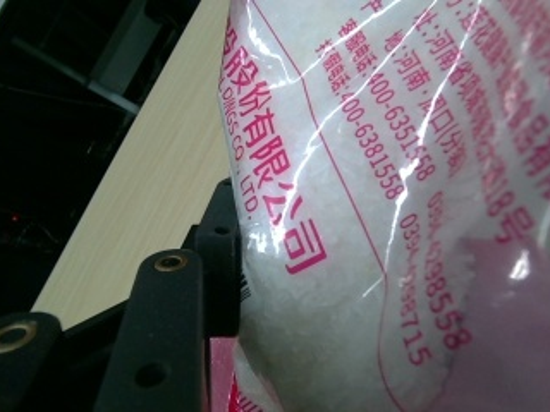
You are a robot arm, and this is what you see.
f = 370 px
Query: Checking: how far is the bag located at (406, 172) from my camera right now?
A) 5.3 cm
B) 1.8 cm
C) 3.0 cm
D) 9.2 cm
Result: A
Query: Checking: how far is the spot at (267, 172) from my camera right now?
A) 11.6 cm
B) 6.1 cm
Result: B
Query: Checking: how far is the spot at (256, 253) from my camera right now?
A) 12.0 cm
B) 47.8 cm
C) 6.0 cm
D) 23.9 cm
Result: C
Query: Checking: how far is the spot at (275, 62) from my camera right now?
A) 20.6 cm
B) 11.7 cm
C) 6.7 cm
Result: C
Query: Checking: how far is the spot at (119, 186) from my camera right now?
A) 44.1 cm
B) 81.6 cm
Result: A
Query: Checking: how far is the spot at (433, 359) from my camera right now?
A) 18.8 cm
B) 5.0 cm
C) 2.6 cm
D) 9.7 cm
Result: B
